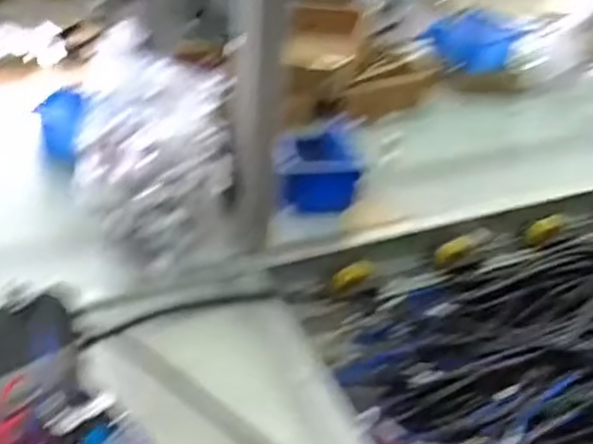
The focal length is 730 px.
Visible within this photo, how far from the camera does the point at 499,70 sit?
1.303m

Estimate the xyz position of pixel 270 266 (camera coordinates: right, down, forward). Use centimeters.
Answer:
(-3.0, 5.0, 83.2)

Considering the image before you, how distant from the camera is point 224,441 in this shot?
62.7 centimetres

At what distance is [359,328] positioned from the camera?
0.846m

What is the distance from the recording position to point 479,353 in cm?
81.0

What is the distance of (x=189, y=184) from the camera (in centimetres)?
78.3

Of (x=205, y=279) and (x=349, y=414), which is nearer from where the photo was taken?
(x=349, y=414)

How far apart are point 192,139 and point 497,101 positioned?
2.208ft

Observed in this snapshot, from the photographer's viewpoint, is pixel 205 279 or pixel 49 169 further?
pixel 49 169

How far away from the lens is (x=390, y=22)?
154.9 cm

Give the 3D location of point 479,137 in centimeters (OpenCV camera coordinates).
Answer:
(29.0, -13.4, 118.5)

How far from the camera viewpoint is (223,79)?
2.527 feet

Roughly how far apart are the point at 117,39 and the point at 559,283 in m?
0.603

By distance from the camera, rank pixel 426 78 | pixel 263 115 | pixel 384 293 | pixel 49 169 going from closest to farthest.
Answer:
pixel 263 115 < pixel 384 293 < pixel 49 169 < pixel 426 78

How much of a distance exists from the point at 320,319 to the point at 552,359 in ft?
0.856

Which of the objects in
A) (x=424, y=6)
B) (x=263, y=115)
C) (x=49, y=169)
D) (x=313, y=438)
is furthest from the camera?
(x=424, y=6)

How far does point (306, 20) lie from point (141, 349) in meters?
0.809

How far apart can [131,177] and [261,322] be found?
20.4 centimetres

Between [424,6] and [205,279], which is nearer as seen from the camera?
[205,279]

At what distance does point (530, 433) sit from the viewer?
2.330 ft

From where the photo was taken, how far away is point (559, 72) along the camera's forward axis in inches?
51.74

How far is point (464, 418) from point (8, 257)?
1.790ft

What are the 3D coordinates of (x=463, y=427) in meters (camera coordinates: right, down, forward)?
(0.165, 0.204, 0.740)
